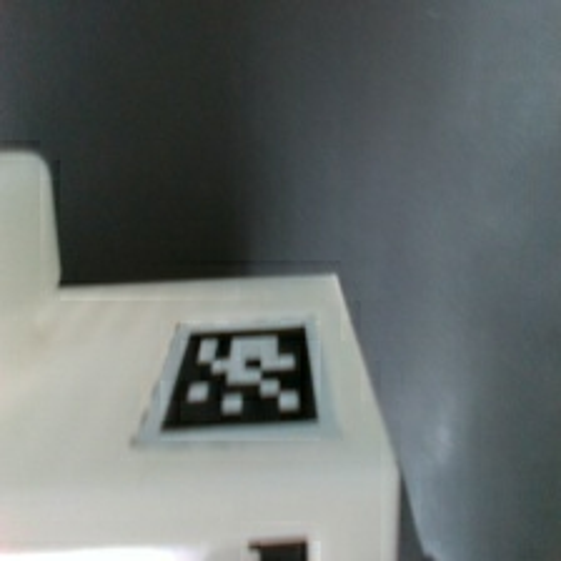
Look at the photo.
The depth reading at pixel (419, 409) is 0.120 m.
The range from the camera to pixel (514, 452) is 0.122 m.
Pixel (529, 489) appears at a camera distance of 0.124 m.
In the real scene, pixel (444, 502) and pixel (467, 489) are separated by 0.007 m, point to point.
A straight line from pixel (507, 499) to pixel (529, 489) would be 0.007 m long.
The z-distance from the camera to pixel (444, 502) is 0.124 m.
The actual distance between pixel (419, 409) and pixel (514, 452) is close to 0.031 m.
